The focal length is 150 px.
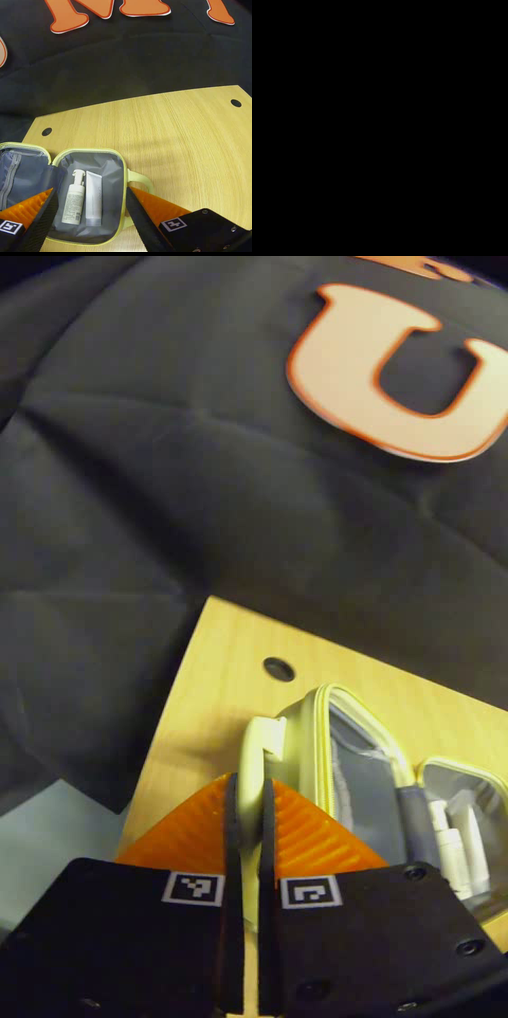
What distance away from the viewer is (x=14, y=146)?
1.158 feet

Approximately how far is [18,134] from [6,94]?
0.950 ft

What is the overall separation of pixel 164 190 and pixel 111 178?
145 mm

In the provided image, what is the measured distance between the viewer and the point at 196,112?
51.2cm

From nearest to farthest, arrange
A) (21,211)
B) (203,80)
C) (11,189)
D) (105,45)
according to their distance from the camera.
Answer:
1. (21,211)
2. (11,189)
3. (105,45)
4. (203,80)

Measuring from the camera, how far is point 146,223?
8.4 centimetres

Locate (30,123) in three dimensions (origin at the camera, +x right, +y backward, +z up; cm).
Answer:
(-51.1, -66.4, 2.1)

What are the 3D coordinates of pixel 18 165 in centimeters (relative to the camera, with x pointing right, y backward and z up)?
(-30.8, -32.5, -13.6)

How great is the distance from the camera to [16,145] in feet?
1.170

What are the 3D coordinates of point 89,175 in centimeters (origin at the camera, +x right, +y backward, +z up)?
(-8.6, -33.9, -14.4)

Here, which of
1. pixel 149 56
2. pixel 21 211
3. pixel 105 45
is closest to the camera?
pixel 21 211

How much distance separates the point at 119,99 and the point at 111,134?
200 mm

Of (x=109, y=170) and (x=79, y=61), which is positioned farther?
(x=79, y=61)

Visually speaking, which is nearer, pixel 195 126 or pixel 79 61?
pixel 79 61

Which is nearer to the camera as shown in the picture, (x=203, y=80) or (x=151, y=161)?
(x=151, y=161)

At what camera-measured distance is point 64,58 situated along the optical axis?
0.400 m

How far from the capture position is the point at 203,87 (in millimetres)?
581

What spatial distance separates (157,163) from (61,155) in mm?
276

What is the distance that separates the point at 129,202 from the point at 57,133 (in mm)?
518

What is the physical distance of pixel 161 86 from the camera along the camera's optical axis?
562 mm

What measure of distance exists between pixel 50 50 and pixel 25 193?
0.497 metres

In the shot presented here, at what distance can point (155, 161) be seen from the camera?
15.99 inches

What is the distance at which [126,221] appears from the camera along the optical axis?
24.8cm
